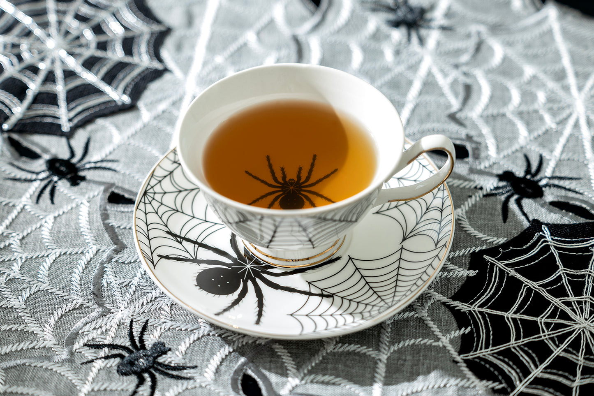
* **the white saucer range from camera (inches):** 8.9
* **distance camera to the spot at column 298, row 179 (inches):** 10.0
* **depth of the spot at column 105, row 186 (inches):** 11.3
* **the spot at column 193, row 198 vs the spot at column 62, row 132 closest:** spot at column 193, row 198
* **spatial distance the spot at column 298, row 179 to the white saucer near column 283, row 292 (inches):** 2.3
